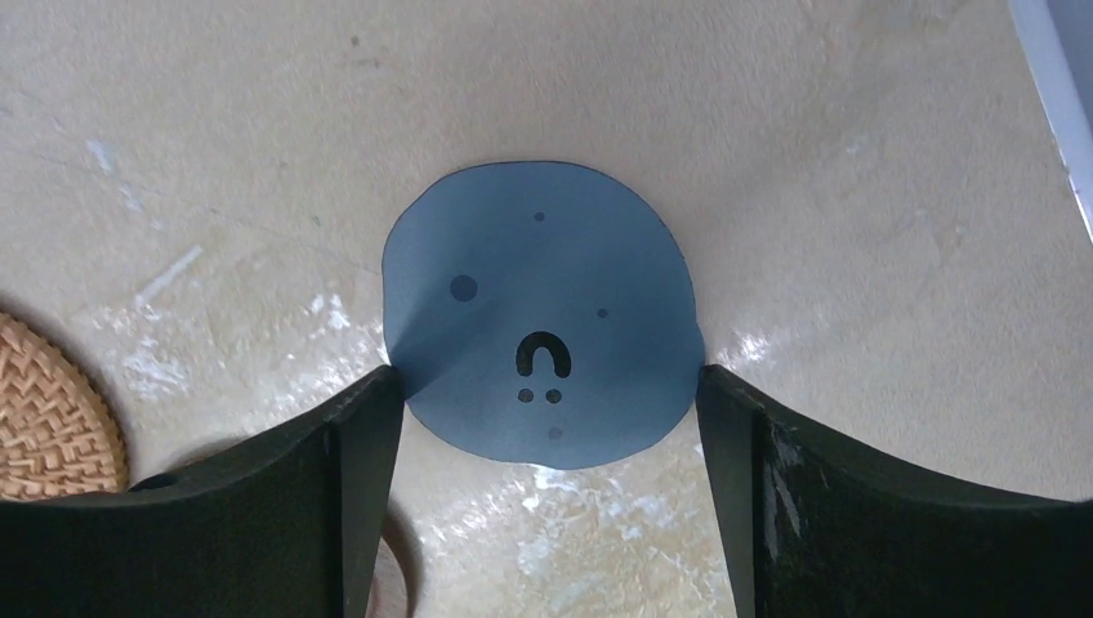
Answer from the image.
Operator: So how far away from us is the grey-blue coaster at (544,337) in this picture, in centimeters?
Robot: About 14.5 cm
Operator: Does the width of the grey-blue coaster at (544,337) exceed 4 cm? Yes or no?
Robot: Yes
